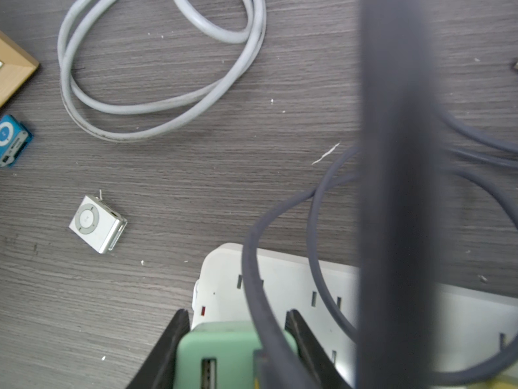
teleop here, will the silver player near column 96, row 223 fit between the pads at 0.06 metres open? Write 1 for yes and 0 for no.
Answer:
1
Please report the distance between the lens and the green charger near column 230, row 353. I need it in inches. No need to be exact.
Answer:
3 inches
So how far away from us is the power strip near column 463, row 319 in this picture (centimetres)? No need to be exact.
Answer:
11 centimetres
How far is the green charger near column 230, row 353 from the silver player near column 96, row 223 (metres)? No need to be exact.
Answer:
0.15 metres
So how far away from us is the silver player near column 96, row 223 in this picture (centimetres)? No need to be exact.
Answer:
17 centimetres
